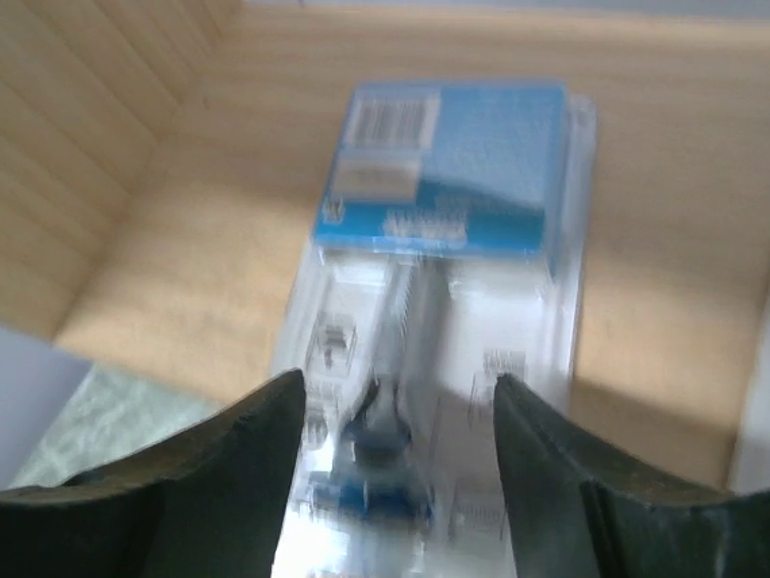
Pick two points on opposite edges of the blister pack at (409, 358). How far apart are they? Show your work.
True size: about 10.4 cm
Endpoints: (278, 344), (569, 376)
Apparent size = sqrt((569 - 278)^2 + (376 - 344)^2) = 293 px
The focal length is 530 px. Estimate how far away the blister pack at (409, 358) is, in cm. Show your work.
Distance = focal length * true size / apparent size = 530 * 10.4 / 293 = 18.8 cm
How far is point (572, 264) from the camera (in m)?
0.18
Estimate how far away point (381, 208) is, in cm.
18.1
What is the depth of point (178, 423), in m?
0.44
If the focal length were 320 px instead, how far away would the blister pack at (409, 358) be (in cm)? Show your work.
Distance = focal length * true size / apparent size = 320 * 10.4 / 293 = 11.4 cm
